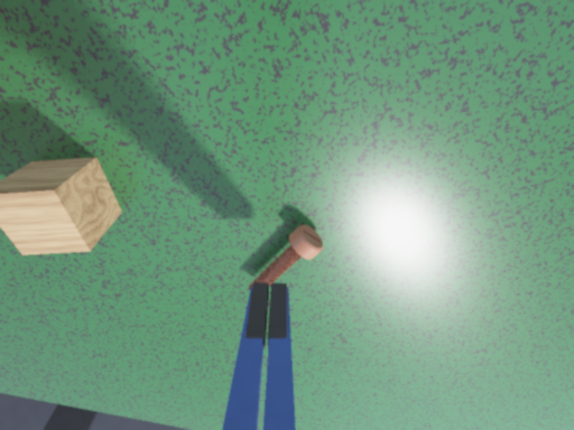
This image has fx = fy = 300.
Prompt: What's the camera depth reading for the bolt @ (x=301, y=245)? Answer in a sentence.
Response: The distance between the lens and the bolt @ (x=301, y=245) is 13 cm.

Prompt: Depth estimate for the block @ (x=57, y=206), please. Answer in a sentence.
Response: The block @ (x=57, y=206) sits 10 cm from the camera.

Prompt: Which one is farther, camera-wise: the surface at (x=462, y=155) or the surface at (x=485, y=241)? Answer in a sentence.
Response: Between the surface at (x=462, y=155) and the surface at (x=485, y=241), the one lying at greater depth is the surface at (x=485, y=241).

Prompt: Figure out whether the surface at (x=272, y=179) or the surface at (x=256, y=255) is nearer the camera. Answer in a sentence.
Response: In this photo, of the surface at (x=256, y=255) and the surface at (x=272, y=179), the one closer to the camera is the surface at (x=272, y=179).

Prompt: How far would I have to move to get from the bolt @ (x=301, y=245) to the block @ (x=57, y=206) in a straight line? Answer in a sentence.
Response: The distance from the bolt @ (x=301, y=245) to the block @ (x=57, y=206) is 9 cm.

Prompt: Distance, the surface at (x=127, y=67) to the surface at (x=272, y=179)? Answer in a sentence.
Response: The estimated distance from the surface at (x=272, y=179) to the surface at (x=127, y=67) is 7 cm.

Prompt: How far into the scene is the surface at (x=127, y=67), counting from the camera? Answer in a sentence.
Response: From where the picture was taken, the surface at (x=127, y=67) is about 10 cm away.

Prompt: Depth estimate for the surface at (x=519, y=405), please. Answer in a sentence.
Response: Along the camera's viewing axis, the surface at (x=519, y=405) is 26 cm out.

